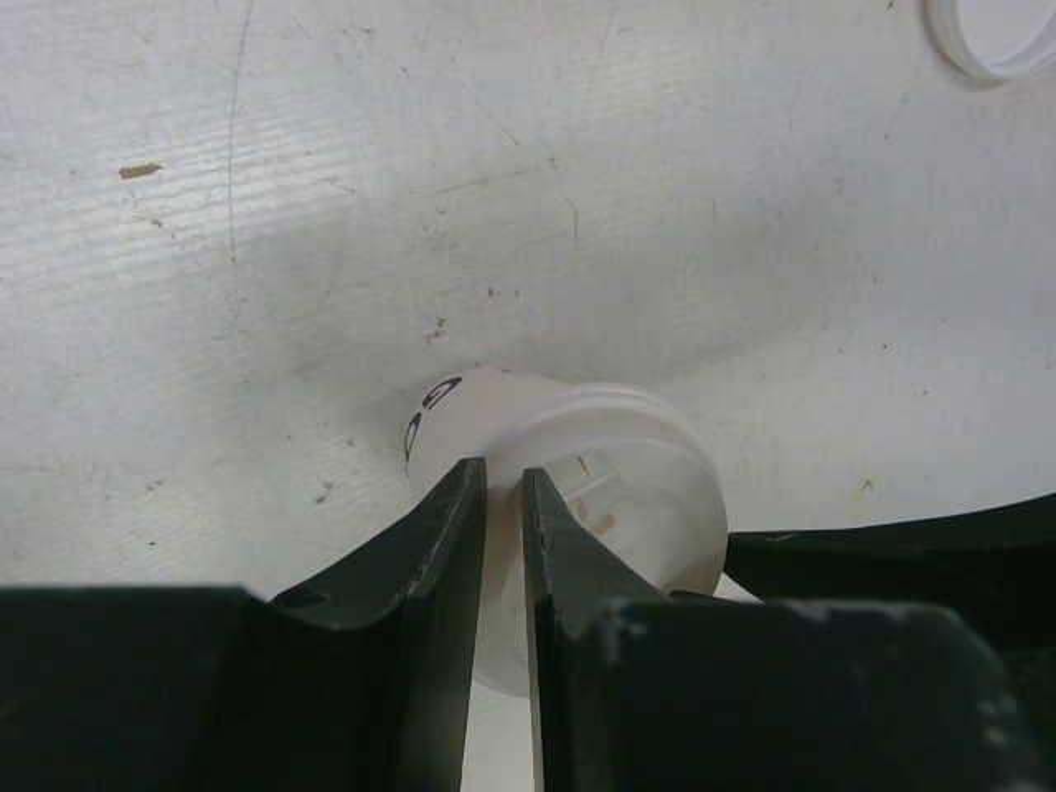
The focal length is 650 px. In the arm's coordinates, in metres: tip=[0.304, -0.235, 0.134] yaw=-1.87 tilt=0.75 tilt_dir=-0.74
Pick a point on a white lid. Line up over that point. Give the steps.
White lid: pixel (999, 40)
Spot straight below the gripper: (495, 470)
Gap right in the image: about 0.284 m
Gap up in the image: about 0.152 m
Image right, in the arm's axes = (cos(yaw), sin(yaw)) = (cos(-1.87), sin(-1.87)) = (-0.295, -0.956)
Image up, in the arm's axes = (-sin(yaw), cos(yaw)) = (0.956, -0.295)
Move = gap right * image right + gap up * image up = 0.284 * (-0.295, -0.956) + 0.152 * (0.956, -0.295) = (0.062, -0.316) m
Target = tip + move = (0.304, -0.235) + (0.062, -0.316) = (0.366, -0.551) m
Length of the move = sqrt(0.062^2 + (-0.316)^2) = 0.322 m
Lined up before moving (within 0.02 m)? 0.322 >= 0.02, so no
